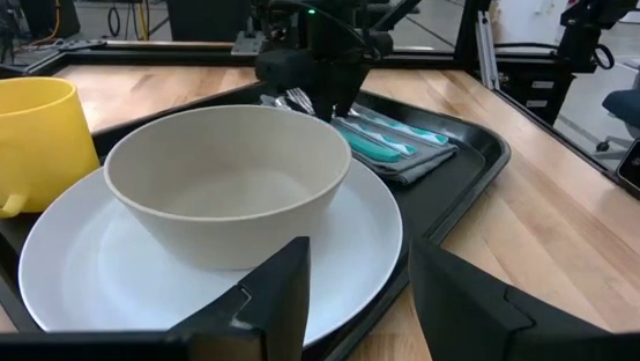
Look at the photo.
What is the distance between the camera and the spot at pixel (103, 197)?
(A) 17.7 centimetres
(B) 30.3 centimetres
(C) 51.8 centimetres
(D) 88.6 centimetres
B
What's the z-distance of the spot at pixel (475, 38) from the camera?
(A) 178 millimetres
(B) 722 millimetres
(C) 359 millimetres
B
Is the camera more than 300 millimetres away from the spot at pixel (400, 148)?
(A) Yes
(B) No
A
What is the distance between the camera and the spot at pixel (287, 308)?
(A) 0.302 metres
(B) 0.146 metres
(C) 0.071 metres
C
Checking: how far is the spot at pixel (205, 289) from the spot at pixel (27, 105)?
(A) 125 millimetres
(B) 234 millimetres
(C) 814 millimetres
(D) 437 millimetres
B
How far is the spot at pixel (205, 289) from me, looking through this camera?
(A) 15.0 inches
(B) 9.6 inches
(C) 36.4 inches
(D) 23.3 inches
B
